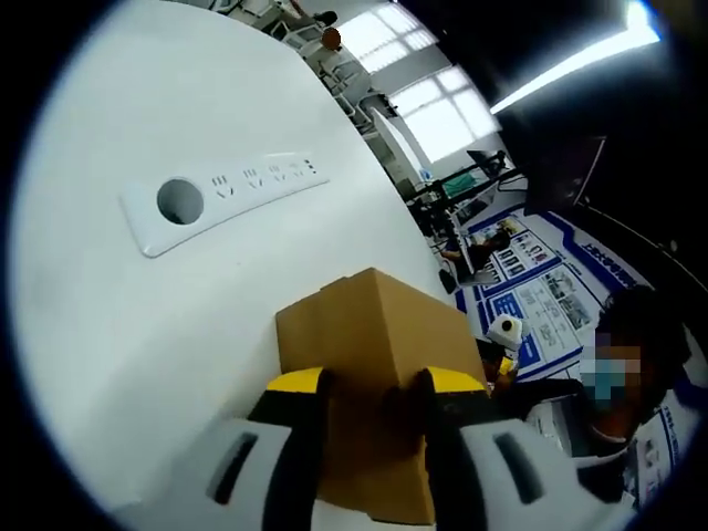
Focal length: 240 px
Seen from the camera, the spot at (240,129) lies at a depth of 21.6 cm.
As far as I can tell, the spot at (353,374) is 11.7 cm from the camera.
The camera is separated from the spot at (495,331) by 39.0 cm.
In camera coordinates, the spot at (372,99) has a depth of 393.6 cm.
Comparing how far the spot at (422,379) and the spot at (218,129) are from the camera, the farther is the spot at (218,129).
In the real scene, the spot at (495,331) and the spot at (431,325) are separated by 30.5 cm, point to point.
